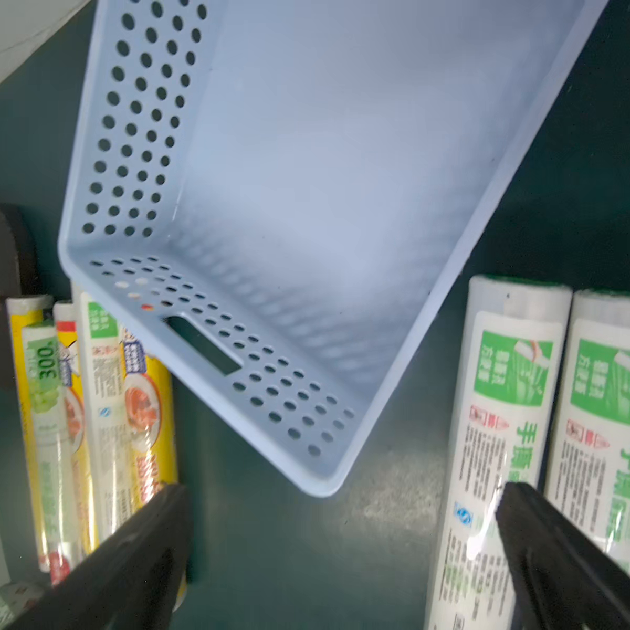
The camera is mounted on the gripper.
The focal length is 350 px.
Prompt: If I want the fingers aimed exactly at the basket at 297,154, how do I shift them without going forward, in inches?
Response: left by 1.3 / up by 2.7

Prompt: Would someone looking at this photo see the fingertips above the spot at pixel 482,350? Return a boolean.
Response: false

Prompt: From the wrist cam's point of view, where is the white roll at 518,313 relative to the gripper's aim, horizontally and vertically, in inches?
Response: right by 3.1 / up by 0.5

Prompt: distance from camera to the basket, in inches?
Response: 10.1

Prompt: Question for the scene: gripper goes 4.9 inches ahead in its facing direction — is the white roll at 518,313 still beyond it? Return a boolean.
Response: false

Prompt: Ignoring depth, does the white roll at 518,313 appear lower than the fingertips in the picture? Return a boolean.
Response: false

